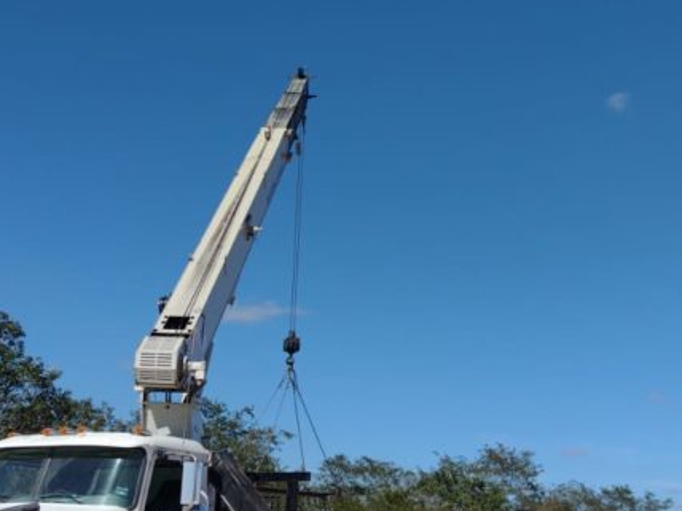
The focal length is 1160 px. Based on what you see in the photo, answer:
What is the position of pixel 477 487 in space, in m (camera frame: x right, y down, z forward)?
(6.11, 10.44, 51.26)

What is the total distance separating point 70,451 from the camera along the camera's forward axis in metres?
11.7

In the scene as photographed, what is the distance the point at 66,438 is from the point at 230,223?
14.4 ft

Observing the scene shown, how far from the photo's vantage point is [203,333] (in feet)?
47.2

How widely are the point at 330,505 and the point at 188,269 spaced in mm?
19908

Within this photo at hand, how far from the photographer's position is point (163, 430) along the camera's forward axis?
1318 centimetres

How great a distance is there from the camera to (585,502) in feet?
234

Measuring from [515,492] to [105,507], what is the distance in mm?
48377

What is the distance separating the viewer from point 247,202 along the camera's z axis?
51.4 ft

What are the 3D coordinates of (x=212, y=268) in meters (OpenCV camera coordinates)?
(-1.59, 0.17, 14.82)

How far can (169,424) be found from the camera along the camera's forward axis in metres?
13.4

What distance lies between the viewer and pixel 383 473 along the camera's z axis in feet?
159

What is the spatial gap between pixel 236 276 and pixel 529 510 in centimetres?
4391

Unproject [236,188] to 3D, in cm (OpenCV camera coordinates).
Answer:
(-138, -89, 1587)

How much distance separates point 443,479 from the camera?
5044 centimetres

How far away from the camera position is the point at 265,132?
16719 millimetres
